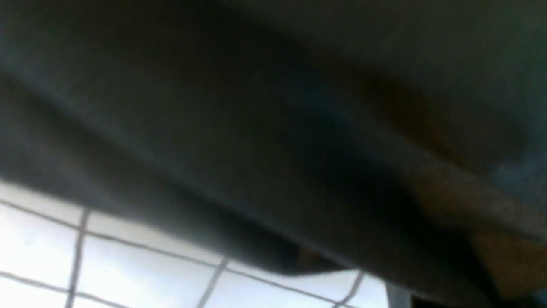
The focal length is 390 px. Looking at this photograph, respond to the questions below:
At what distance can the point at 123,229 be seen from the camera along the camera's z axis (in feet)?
0.435

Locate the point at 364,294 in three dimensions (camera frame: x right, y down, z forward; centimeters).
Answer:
(3.2, 5.1, 14.8)

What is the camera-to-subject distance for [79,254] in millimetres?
140

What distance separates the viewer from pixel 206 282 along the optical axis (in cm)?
14.8

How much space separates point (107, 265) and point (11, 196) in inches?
1.55

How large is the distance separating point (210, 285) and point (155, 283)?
2.1 cm

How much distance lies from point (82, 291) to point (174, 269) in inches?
1.53

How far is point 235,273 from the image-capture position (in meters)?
0.144

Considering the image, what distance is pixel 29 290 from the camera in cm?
15.0

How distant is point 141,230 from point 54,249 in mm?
34

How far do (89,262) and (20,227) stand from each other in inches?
1.01

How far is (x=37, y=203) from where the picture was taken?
127mm

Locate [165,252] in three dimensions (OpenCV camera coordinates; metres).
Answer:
(-0.042, 0.033, 0.139)

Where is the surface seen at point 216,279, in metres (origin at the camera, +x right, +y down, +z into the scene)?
(-0.024, 0.044, 0.146)

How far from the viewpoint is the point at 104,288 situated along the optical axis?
149mm

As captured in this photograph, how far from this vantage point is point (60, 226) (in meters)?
0.133

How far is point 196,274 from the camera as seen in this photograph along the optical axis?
0.477ft
